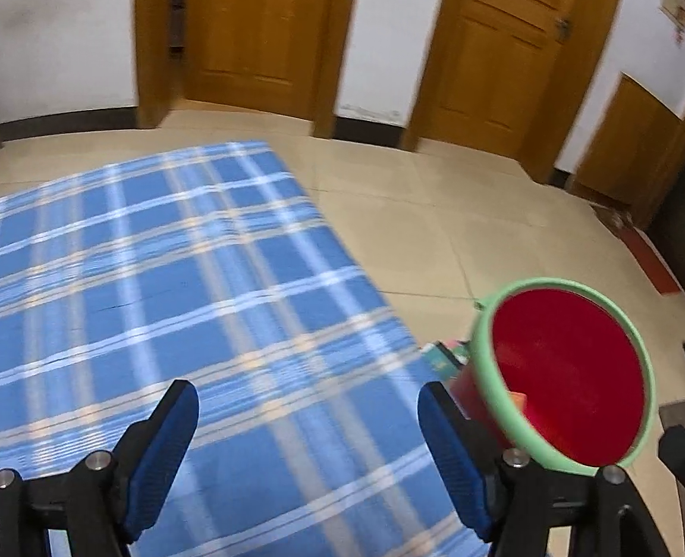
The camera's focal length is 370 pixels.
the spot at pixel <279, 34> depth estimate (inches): 59.5
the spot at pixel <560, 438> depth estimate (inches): 17.1
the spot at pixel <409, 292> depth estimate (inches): 43.0
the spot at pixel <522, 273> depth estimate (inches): 50.6
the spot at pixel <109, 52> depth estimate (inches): 47.5
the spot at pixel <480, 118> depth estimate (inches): 74.4
